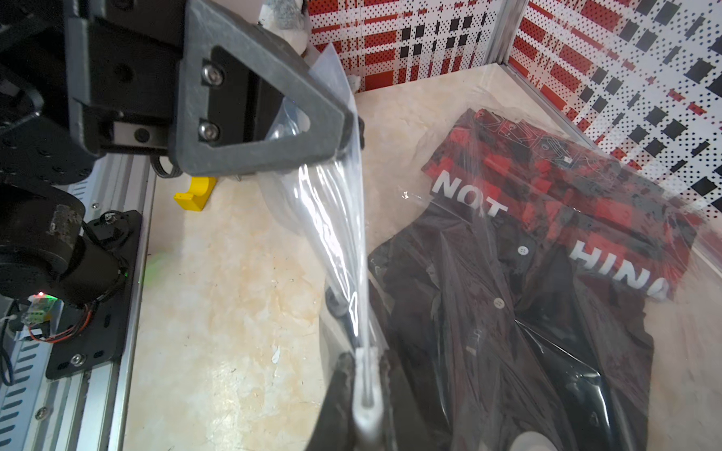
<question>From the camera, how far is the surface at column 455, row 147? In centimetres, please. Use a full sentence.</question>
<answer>The distance between the lens and the surface at column 455, row 147 is 44.6 cm.</answer>
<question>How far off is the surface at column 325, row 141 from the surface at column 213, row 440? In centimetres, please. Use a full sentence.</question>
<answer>The distance of the surface at column 213, row 440 from the surface at column 325, row 141 is about 32.2 cm.</answer>
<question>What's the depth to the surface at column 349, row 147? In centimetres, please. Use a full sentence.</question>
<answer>The range from the camera to the surface at column 349, row 147 is 9.9 cm.</answer>
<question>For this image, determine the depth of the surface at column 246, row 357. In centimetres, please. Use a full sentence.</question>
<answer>The depth of the surface at column 246, row 357 is 31.5 cm.</answer>
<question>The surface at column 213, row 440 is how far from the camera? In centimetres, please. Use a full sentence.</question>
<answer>The camera is separated from the surface at column 213, row 440 by 27.8 cm.</answer>
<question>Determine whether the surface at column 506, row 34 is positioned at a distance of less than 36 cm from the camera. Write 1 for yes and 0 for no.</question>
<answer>0</answer>
